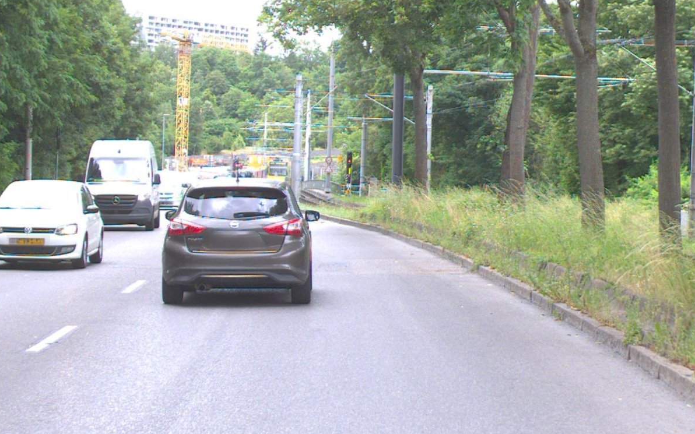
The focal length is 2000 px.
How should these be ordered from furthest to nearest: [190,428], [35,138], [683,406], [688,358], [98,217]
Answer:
[35,138] → [98,217] → [688,358] → [683,406] → [190,428]

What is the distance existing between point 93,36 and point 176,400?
5492 cm

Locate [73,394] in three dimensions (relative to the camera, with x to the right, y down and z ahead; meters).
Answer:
(-1.90, 1.22, 13.92)

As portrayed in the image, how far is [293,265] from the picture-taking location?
2277cm

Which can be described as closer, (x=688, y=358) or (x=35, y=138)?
(x=688, y=358)

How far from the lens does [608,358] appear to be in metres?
16.8

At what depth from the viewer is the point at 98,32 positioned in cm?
7250

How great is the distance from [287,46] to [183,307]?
3921cm

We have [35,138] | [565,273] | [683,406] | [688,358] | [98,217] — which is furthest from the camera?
[35,138]

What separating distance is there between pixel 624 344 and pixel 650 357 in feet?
5.34

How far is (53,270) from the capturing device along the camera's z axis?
30.9 meters

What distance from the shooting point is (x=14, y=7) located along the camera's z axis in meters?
51.6

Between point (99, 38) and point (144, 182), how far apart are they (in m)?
17.6

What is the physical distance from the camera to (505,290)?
26.4 metres

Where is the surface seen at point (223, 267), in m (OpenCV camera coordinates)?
(-1.40, 0.57, 22.72)

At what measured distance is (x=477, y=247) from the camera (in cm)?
3661

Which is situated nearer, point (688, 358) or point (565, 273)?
point (688, 358)

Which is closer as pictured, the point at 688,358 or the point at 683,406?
the point at 683,406

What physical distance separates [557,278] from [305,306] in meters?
3.57

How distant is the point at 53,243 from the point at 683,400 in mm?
20275

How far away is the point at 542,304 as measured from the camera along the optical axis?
934 inches

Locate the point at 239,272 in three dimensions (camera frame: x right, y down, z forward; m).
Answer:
(-1.22, 0.62, 22.70)

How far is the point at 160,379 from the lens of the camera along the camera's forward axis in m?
14.9
